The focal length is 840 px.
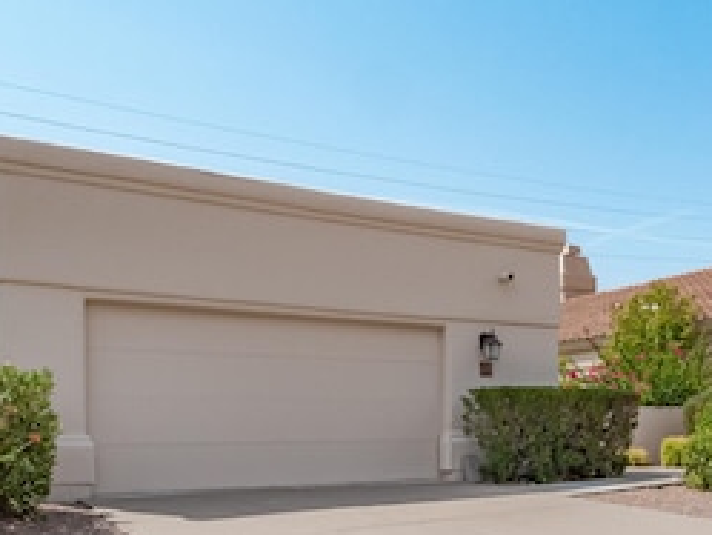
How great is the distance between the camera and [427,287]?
12928mm

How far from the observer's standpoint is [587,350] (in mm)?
22426

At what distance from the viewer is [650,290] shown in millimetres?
19786

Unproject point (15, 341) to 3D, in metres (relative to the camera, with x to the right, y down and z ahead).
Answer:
(-3.90, 0.92, 10.25)

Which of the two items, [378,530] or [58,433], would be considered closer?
[378,530]

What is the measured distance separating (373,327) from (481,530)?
499cm

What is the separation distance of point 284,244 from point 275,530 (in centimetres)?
478

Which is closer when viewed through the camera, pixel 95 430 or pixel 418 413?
pixel 95 430

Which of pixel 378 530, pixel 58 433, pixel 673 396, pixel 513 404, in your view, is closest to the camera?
pixel 378 530

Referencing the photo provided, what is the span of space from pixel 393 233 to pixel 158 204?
3.40 meters

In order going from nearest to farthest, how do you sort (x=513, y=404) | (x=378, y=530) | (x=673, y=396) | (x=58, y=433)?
(x=378, y=530), (x=58, y=433), (x=513, y=404), (x=673, y=396)

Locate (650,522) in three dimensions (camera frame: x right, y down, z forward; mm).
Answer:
(3125, 2680, 8331)

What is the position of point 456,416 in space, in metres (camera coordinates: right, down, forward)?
(1.59, 2.35, 12.94)

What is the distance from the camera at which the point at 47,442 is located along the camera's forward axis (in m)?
8.78

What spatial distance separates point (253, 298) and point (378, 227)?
2261 mm

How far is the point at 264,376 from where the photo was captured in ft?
38.3

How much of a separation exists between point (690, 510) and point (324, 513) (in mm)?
4190

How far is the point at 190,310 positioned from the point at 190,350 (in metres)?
0.52

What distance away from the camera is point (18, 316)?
407 inches

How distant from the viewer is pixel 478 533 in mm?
7831

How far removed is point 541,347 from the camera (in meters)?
13.9

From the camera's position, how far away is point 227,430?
37.2 feet
